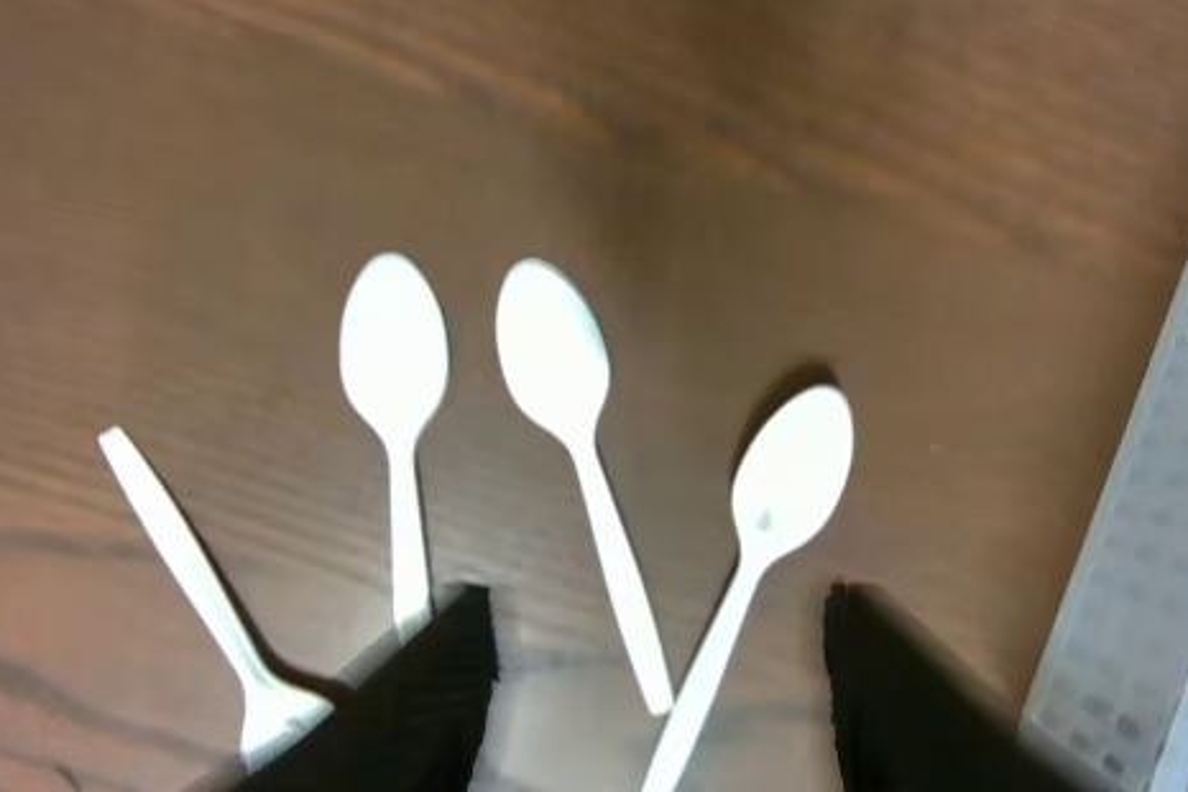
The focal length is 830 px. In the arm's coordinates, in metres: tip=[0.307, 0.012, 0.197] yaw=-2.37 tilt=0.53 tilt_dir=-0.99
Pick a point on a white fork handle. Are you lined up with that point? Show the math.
White fork handle: pixel (159, 512)
Where the gripper would land: (583, 462)
Offset right in the picture ≈ -0.146 m
Offset up in the picture ≈ -0.018 m
Picture right, in the arm's axes = (cos(yaw), sin(yaw)) = (cos(-2.37), sin(-2.37)) = (-0.717, -0.697)
Picture up, in the arm's axes = (-sin(yaw), cos(yaw)) = (0.697, -0.717)
Move = offset right × picture right + offset up × picture up = -0.146 × (-0.717, -0.697) + (-0.018) × (0.697, -0.717) = (0.092, 0.115) m
Target = tip + move = (0.307, 0.012) + (0.092, 0.115) = (0.399, 0.127) m
Distance to move = √(0.092² + 0.115²) = 0.147 m
Lined up (within 0.02 m)? 0.147 ≥ 0.02, so no
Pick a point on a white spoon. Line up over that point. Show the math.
White spoon: pixel (392, 348)
Where the gripper would land: (583, 462)
Offset right in the picture ≈ -0.068 m
Offset up in the picture ≈ 0.040 m
Picture right, in the arm's axes = (cos(yaw), sin(yaw)) = (cos(-2.37), sin(-2.37)) = (-0.717, -0.697)
Picture up, in the arm's axes = (-sin(yaw), cos(yaw)) = (0.697, -0.717)
Move = offset right × picture right + offset up × picture up = -0.068 × (-0.717, -0.697) + 0.040 × (0.697, -0.717) = (0.077, 0.019) m
Target = tip + move = (0.307, 0.012) + (0.077, 0.019) = (0.384, 0.031) m
Distance to move = √(0.077² + 0.019²) = 0.079 m
Lined up before moving (within 0.02 m)? 0.079 ≥ 0.02, so no
